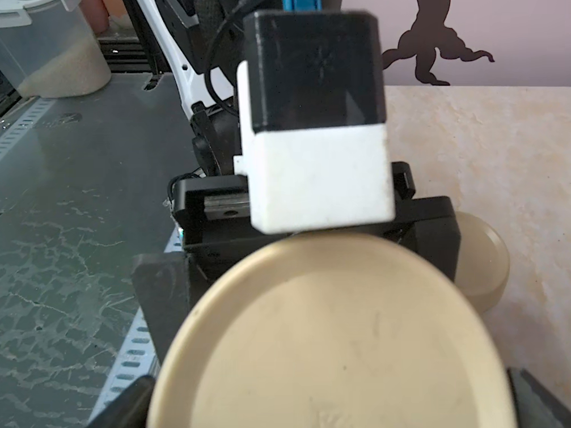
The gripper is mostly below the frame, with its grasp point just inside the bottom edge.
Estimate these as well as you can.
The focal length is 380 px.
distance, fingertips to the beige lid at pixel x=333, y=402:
13 millimeters.
